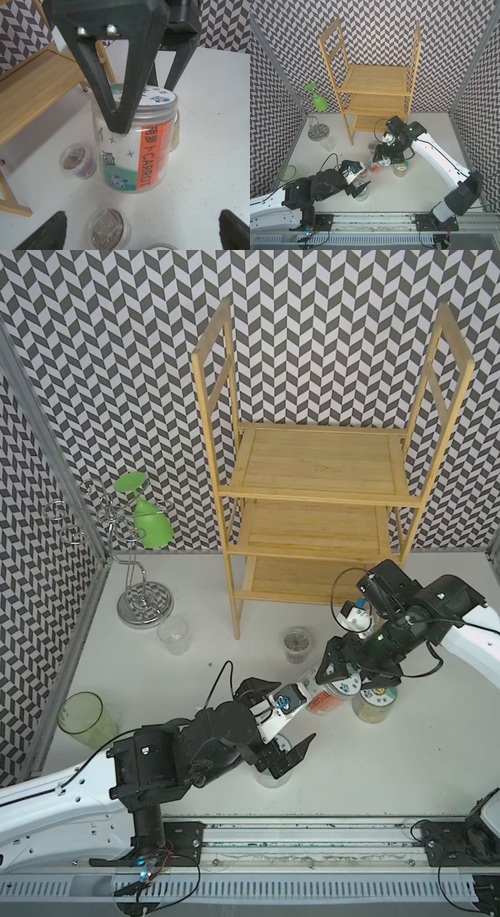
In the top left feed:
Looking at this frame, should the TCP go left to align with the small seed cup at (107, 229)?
Yes

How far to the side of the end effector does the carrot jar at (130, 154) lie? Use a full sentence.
To line the gripper up with the carrot jar at (130, 154), it needs to move 0.3 centimetres left.

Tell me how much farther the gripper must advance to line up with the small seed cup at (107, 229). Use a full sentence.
Looking down the gripper's axis, the fingertips are behind the small seed cup at (107, 229) by 9.2 centimetres.

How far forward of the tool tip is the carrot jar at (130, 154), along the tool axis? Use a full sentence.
Only counting the approach direction, the carrot jar at (130, 154) is forward of the fingertip plane by 4.1 centimetres.

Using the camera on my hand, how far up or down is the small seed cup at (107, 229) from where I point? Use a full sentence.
To line the gripper up with the small seed cup at (107, 229) in its own frame, it must move 16.8 centimetres down.

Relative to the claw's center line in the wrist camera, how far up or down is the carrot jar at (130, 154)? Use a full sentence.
Seen from the wrist camera, the carrot jar at (130, 154) sits off the gripper axis vertically, at 1.1 centimetres up.

